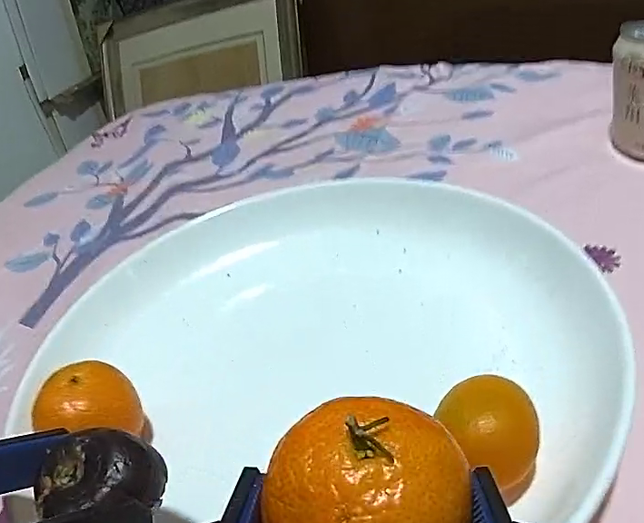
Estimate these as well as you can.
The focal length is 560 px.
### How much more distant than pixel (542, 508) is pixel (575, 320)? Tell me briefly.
From the viewpoint, pixel (575, 320) is farther than pixel (542, 508) by approximately 5.6cm.

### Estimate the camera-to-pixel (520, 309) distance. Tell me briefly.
The z-distance from the camera to pixel (520, 309) is 23.2cm.

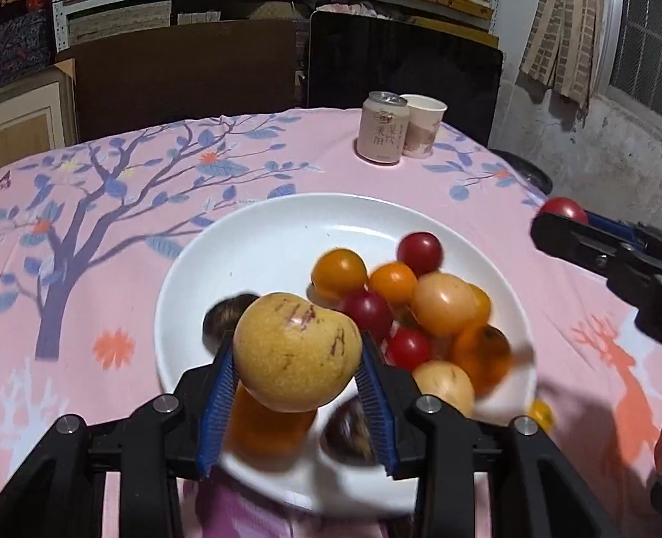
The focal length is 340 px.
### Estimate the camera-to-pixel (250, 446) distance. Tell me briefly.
The z-distance from the camera to pixel (250, 446) is 14.0cm.

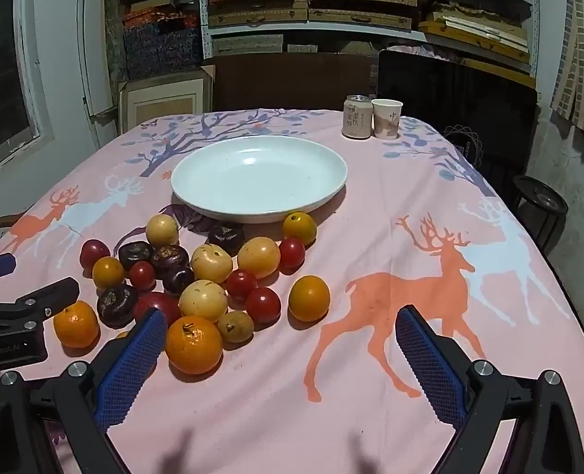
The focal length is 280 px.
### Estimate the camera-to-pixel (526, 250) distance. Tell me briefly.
The z-distance from the camera to pixel (526, 250) is 28.3cm.

